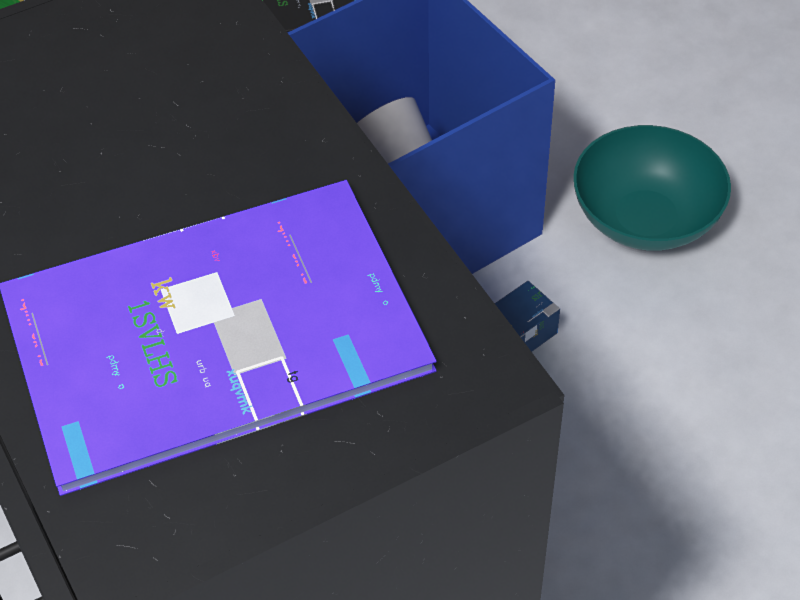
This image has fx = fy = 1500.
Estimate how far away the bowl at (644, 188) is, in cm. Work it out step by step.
Physical span ≈ 15.8 cm
Endpoints: (574, 188), (730, 188)
Span in pixels = 730 − 574 = 156 px
Depth = focal length × physical span ÷ span in pixels = 1500 × 15.8 ÷ 156 = 151.9 cm
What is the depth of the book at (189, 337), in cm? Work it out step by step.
Physical span ≈ 21.1 cm
Endpoints: (29, 390), (390, 271)
Span in pixels = √((390 − 29)² + (390 − 271)²) = 380 px
Depth = focal length × physical span ÷ span in pixels = 1500 × 21.1 ÷ 380 = 83.3 cm
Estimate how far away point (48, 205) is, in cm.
90.9
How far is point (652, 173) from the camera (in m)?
1.591
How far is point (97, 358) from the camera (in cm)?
82.6
